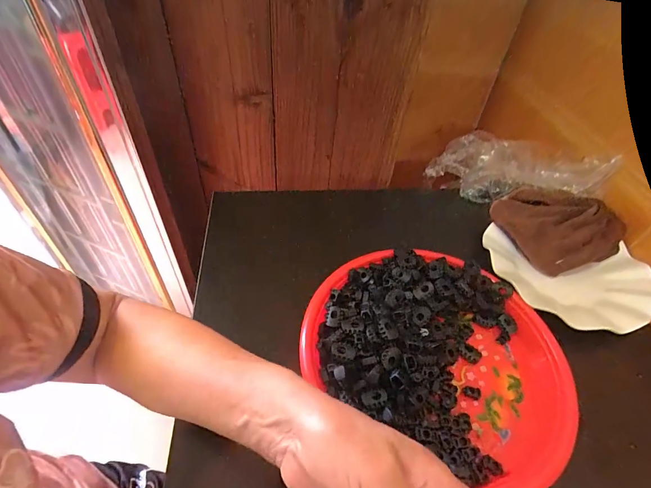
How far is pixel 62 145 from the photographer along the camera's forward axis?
23.37 inches

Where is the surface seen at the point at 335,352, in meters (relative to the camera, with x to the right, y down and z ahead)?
(0.009, 0.097, 0.312)

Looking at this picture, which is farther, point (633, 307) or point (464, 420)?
point (633, 307)

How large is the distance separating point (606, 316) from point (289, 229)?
0.479 metres

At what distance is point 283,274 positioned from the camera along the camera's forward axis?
2.425 feet

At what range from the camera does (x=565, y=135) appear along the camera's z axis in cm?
58.2

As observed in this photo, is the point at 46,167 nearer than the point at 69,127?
No

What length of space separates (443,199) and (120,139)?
19.65 inches

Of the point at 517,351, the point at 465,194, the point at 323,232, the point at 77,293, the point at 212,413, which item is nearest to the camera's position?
the point at 212,413

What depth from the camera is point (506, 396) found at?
323mm

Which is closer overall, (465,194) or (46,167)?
(465,194)

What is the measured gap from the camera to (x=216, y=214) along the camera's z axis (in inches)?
24.51

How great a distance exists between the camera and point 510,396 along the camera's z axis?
32.3 cm

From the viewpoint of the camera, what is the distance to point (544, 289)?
41.5 centimetres

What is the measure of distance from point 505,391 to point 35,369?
385 mm

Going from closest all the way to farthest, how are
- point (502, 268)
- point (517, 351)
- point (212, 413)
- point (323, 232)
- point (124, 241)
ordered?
point (212, 413)
point (517, 351)
point (502, 268)
point (323, 232)
point (124, 241)

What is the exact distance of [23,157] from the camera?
2.202 feet

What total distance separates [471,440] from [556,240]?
269 millimetres

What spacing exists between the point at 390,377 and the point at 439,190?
0.351 metres

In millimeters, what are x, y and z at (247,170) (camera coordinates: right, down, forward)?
(-110, -103, 492)

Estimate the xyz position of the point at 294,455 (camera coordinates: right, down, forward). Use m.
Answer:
(-0.018, 0.124, 0.206)

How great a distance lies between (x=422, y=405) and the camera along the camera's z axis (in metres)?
0.299

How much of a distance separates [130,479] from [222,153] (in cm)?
40.8
